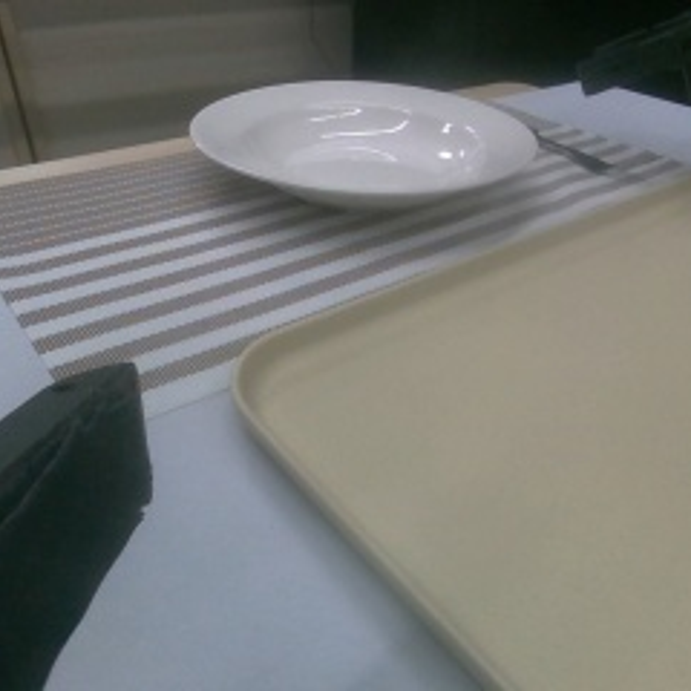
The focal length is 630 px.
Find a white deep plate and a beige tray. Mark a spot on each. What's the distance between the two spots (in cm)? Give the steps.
White deep plate: pixel (361, 145), depth ≈ 44.2 cm
Beige tray: pixel (496, 410), depth ≈ 23.0 cm
Gap across the image ≈ 17.5 cm
Depth gap = 44.2 - 23.0 = 21.2 cm
Total distance = sqrt(gap across the image^2 + depth gap^2) = sqrt(17.5^2 + 21.2^2) = 27.5 cm
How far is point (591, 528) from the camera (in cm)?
18.9
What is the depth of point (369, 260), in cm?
32.3
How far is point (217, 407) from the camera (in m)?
0.228
